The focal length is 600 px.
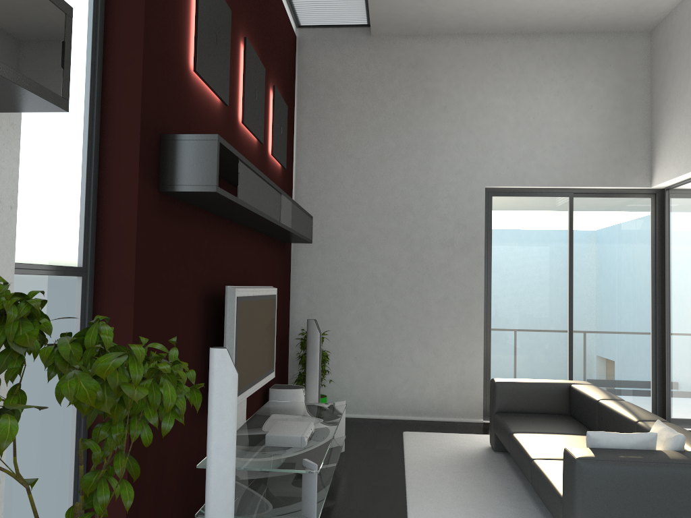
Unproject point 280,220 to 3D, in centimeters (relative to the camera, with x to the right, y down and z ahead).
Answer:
(-53, -31, 484)

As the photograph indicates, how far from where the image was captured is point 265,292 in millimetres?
4809

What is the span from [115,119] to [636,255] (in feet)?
19.7

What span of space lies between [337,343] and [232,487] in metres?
3.86

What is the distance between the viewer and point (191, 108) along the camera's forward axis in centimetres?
357

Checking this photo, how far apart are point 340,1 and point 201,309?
421cm

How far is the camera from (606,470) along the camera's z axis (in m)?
3.02

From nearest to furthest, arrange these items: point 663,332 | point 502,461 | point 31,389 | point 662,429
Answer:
point 31,389, point 662,429, point 502,461, point 663,332

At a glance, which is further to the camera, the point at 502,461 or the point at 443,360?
the point at 443,360

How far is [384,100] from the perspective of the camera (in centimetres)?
707

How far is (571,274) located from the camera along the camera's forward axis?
6.90 meters

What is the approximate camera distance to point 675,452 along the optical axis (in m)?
3.15

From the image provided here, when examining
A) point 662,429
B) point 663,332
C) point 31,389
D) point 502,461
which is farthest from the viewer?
point 663,332

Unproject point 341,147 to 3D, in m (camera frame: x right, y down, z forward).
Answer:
(-0.05, -1.32, 7.09)

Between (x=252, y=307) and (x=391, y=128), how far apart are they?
11.5 ft

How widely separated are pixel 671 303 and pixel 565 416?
223 cm

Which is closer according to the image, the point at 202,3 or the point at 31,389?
the point at 31,389

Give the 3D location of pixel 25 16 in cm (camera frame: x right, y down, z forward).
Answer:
(-79, -60, 149)

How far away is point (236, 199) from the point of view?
3465 millimetres

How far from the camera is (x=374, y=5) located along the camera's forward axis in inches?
251

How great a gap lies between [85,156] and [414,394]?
500 cm

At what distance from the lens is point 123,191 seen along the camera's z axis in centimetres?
286

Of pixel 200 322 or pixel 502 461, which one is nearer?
pixel 200 322
